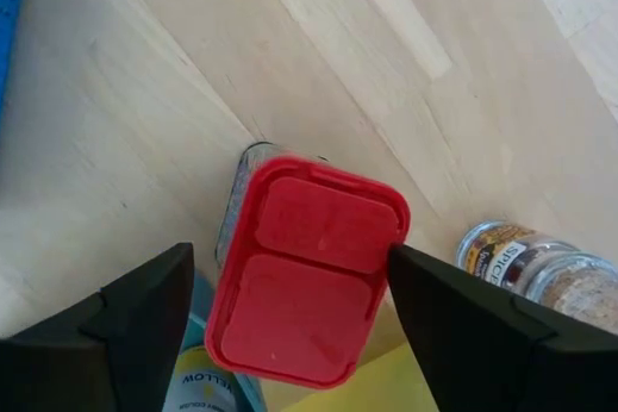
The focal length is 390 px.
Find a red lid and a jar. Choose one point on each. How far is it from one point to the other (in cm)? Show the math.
Red lid: pixel (323, 222), depth: about 10.6 cm
Jar: pixel (513, 256), depth: about 16.1 cm
Offset in the image plane: about 9.1 cm
Depth offset = 16.1 - 10.6 = 5.5 cm
Total distance = sqrt(offset in the image plane^2 + depth offset^2) = sqrt(9.1^2 + 5.5^2) = 10.6 cm
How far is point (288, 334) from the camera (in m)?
0.112
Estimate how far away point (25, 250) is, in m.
0.190
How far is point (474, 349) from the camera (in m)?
0.071
